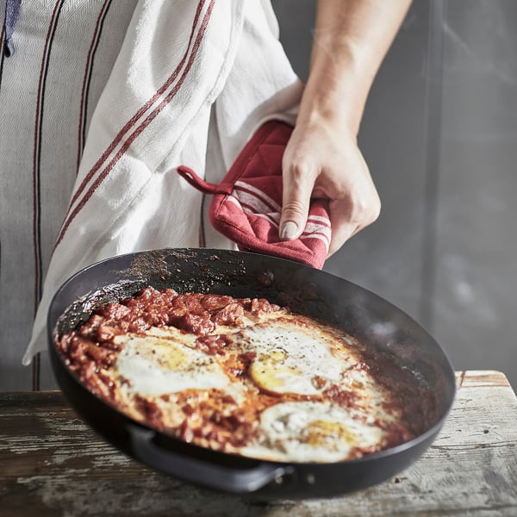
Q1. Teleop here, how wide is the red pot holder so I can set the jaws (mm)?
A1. Looks like 115 millimetres.

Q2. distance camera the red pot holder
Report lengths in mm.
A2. 889 millimetres from the camera.

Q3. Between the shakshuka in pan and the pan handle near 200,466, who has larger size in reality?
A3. The shakshuka in pan is physically larger.

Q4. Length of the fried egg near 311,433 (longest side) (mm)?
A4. close to 87 millimetres

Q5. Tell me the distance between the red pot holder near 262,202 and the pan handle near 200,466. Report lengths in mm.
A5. Somewhere around 358 millimetres.

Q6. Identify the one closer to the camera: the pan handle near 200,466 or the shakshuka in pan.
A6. The pan handle is closer to the camera.

